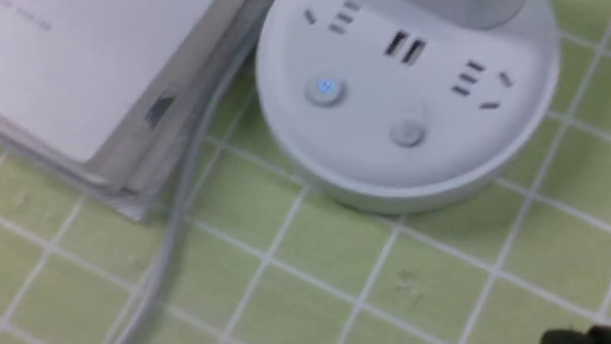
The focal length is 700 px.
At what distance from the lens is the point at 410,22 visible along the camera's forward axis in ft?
1.045

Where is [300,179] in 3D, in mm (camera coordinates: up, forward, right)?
(-4, 336, -3)

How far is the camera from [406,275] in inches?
12.47

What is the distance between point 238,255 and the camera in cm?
32.7

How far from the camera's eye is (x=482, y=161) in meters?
0.300

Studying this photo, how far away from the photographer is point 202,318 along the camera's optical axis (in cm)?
31.9

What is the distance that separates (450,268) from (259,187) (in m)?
0.097

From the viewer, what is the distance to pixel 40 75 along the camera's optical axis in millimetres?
319

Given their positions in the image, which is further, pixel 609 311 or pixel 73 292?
pixel 73 292

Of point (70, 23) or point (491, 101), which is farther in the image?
point (70, 23)

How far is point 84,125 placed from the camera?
0.309 meters

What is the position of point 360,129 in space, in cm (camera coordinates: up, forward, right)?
(1.9, 30.6, 2.4)

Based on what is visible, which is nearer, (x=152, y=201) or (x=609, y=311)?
(x=609, y=311)

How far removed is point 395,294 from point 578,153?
0.109m

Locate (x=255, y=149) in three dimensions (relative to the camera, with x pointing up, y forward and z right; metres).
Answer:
(0.011, 0.342, -0.024)

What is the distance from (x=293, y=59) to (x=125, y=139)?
83mm

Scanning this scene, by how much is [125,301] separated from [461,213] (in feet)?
0.526

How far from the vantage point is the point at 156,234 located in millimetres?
335

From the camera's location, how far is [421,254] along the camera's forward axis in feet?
1.048

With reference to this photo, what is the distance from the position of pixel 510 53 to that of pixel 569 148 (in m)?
0.056

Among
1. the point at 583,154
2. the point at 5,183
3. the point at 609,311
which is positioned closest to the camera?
the point at 609,311

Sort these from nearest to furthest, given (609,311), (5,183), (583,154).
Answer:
1. (609,311)
2. (583,154)
3. (5,183)

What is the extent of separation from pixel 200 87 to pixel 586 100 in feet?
0.603
